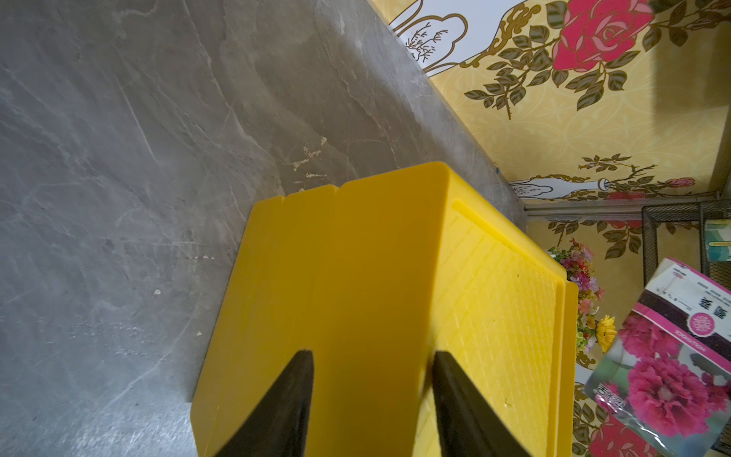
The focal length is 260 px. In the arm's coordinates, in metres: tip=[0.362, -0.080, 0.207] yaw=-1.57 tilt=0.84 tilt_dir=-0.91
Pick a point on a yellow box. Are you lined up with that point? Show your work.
Yellow box: pixel (384, 270)
Where the gripper would land if lowered straight down: (367, 366)
Offset right in the image ≈ 0.006 m
Offset up in the image ≈ 0.034 m
Image right, in the arm's axes = (cos(yaw), sin(yaw)) = (cos(-1.57), sin(-1.57)) = (0.001, -1.000)
Image up, in the arm's axes = (-sin(yaw), cos(yaw)) = (1.000, 0.001)
Move = offset right × image right + offset up × image up = 0.006 × (0.001, -1.000) + 0.034 × (1.000, 0.001) = (0.034, -0.006) m
Target = tip + move = (0.362, -0.080) + (0.034, -0.006) = (0.396, -0.086) m
Length of the move = √(0.034² + (-0.006)²) = 0.035 m
Lined up (within 0.02 m)? 0.035 ≥ 0.02, so no
